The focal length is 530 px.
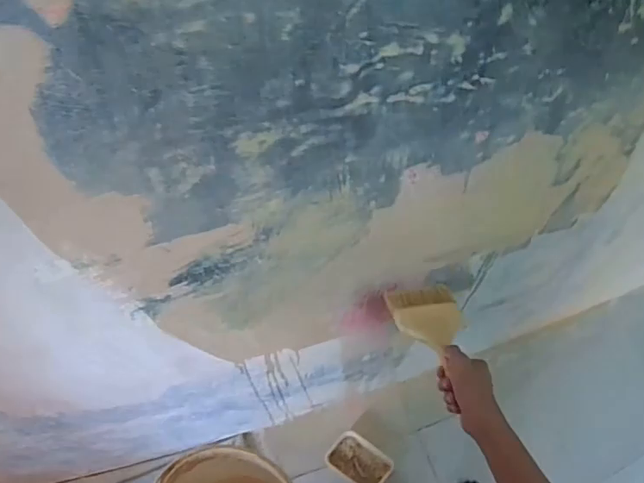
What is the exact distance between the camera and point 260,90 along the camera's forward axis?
0.421 meters

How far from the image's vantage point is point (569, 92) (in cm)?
54.9

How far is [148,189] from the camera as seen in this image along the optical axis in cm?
47.5

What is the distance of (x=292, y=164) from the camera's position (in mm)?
518

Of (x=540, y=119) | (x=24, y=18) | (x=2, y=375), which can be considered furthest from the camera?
(x=2, y=375)

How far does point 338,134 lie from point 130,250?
25.0 centimetres

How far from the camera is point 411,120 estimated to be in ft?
1.684

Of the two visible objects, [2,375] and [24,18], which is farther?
[2,375]

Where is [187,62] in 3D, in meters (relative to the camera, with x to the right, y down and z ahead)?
(-0.100, -0.133, 0.371)

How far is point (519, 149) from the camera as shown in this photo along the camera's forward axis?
62.0cm

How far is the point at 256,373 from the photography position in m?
1.016

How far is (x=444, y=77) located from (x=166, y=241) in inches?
13.01

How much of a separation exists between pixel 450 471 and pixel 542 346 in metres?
0.540

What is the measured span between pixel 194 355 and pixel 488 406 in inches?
19.01

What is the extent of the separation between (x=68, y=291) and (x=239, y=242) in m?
0.213

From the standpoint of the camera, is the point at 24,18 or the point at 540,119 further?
the point at 540,119

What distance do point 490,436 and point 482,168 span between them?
12.63 inches

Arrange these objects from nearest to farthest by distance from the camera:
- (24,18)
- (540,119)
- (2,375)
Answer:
1. (24,18)
2. (540,119)
3. (2,375)

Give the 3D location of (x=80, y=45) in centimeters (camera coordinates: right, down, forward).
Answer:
(-16.8, -13.7, 32.4)

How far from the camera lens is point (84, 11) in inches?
11.89

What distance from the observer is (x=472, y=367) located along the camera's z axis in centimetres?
58.5

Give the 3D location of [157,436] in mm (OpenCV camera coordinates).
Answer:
(-399, 463, 1174)
